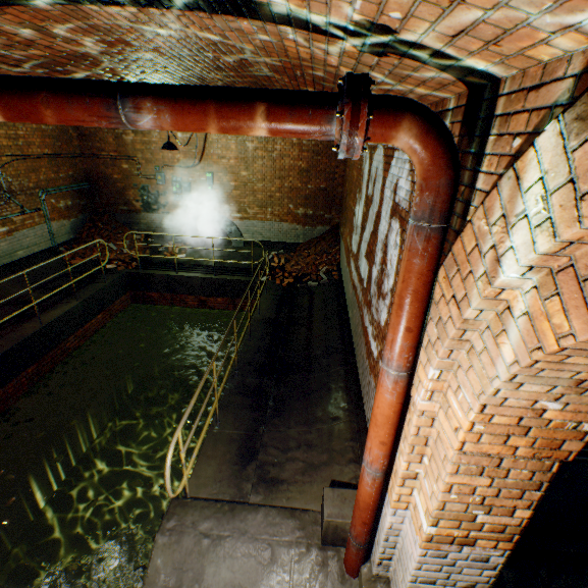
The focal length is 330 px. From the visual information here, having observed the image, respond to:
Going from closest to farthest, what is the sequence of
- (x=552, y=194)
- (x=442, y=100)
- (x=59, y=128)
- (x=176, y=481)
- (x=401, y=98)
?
1. (x=552, y=194)
2. (x=401, y=98)
3. (x=442, y=100)
4. (x=176, y=481)
5. (x=59, y=128)

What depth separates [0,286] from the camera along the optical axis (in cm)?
854

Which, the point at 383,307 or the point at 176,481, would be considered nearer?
the point at 383,307

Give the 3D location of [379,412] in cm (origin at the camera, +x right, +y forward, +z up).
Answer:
(63, 238, -87)

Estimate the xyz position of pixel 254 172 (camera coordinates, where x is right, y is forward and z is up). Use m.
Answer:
(-1.38, 11.42, 4.23)

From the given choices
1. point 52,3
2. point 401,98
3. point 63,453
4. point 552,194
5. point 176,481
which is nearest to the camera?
point 552,194

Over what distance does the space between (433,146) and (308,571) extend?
3953 mm

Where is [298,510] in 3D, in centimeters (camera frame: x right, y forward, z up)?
(5, 375, -249)

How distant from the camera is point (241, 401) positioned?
567 centimetres

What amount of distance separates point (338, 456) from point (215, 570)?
1839mm

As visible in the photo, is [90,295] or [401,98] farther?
[90,295]

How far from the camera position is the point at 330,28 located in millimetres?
1704

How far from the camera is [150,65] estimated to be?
341 cm

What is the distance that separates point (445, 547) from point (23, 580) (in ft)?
30.4

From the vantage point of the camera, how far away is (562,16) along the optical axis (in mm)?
999

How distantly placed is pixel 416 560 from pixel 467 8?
3368 mm

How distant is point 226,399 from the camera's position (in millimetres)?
5681

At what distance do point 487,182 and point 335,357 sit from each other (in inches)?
194

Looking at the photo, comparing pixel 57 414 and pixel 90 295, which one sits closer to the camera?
pixel 57 414

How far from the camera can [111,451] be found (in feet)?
32.5

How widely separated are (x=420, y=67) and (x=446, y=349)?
1643mm

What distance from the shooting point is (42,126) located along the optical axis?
9.93 metres

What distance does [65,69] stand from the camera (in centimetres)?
325
